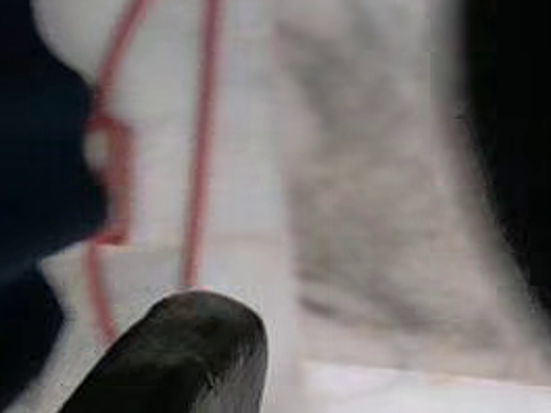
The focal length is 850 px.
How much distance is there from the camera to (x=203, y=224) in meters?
0.69

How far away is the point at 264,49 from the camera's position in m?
0.65

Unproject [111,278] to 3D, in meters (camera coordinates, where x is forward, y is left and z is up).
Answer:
(0.726, 0.130, -0.060)

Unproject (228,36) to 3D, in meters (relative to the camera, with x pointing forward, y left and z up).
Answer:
(0.656, 0.031, 0.125)

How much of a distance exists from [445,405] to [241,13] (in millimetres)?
343

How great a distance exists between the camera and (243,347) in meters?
0.09

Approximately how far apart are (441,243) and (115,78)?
0.28 m

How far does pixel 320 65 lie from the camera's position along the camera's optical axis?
64.1 centimetres

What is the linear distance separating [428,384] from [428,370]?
0.01 meters

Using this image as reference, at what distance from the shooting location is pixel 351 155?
64.8 centimetres

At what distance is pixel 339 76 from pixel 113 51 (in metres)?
0.17

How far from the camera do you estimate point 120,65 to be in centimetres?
68.7

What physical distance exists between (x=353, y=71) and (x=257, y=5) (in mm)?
84

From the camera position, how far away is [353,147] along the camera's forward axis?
2.121ft

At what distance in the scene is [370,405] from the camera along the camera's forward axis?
68.7 cm

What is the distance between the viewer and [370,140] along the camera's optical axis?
642 millimetres

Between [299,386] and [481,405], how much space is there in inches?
5.95

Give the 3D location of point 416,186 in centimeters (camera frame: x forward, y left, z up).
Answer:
(63.8, -10.7, 1.5)
